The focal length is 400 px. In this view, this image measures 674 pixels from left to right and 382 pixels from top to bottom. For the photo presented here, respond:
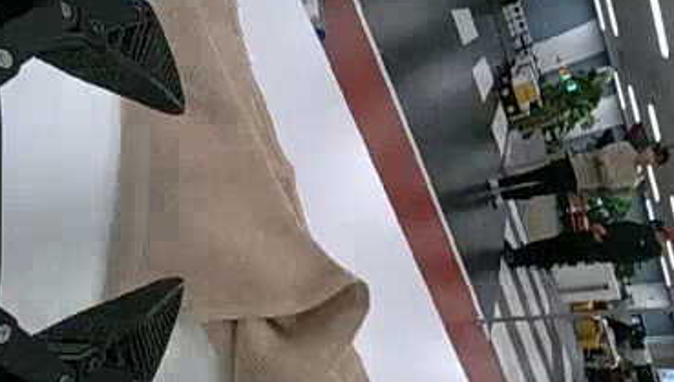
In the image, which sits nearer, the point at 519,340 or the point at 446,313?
the point at 446,313

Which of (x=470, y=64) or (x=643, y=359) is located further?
(x=643, y=359)

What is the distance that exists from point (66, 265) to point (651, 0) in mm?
8980

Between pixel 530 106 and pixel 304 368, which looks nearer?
pixel 304 368

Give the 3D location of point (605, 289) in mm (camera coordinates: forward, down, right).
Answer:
(6405, 1607, 4367)

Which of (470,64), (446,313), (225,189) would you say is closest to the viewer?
(225,189)

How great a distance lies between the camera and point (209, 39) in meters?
0.30

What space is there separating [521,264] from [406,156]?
8.706ft

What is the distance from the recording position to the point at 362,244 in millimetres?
463

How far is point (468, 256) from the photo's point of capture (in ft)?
11.80

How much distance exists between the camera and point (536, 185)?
15.538ft

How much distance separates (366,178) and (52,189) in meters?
0.35

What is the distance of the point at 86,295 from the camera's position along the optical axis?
0.21 meters

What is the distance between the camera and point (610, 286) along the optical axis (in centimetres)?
635.2

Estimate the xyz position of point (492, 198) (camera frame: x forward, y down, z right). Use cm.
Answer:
(504.6, 9.4, 197.4)

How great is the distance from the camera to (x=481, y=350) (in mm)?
3262

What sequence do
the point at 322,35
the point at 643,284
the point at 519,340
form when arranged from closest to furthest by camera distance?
the point at 322,35 < the point at 519,340 < the point at 643,284

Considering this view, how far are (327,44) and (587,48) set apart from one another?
1376.3cm

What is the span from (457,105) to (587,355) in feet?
19.74

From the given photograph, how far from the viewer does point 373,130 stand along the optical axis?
2.54 metres

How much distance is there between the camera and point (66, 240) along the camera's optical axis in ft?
0.69

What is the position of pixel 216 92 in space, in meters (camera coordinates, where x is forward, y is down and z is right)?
(0.301, -0.075, -0.092)

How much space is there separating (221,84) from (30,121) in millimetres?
128
